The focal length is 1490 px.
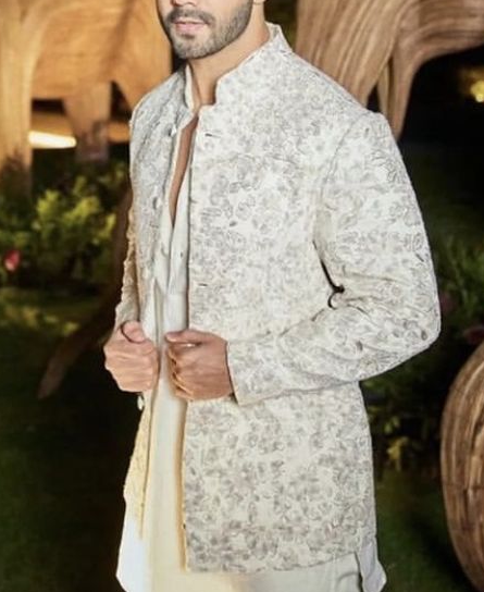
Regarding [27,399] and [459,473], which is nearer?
[459,473]

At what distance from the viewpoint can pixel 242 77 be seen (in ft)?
7.16

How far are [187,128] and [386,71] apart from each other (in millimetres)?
1433

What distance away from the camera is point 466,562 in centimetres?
314

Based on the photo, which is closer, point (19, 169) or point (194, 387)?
point (194, 387)

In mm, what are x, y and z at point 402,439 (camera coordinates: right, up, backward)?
(512, -455, -4764)

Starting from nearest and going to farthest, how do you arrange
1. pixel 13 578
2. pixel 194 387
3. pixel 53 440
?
1. pixel 194 387
2. pixel 13 578
3. pixel 53 440

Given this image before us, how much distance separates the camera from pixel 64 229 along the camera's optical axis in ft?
24.4

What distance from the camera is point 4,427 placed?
5.36m

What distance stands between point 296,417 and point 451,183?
8.03 metres

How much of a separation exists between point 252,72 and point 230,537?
2.25 ft

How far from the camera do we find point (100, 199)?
7.83m

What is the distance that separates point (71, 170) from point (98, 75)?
0.54 metres

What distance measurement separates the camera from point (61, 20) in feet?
24.7

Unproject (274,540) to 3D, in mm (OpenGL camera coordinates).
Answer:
(48, -362, -2215)

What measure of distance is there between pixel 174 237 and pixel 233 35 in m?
0.32

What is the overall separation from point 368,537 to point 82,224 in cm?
529

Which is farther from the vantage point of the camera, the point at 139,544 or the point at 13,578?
the point at 13,578

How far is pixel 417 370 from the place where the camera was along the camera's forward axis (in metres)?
4.78

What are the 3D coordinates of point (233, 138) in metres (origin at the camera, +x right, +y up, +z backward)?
(-0.01, 0.23, -2.18)

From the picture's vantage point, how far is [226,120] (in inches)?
86.1

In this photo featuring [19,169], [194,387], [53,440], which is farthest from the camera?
[19,169]

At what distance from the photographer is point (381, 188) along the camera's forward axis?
2.11 m
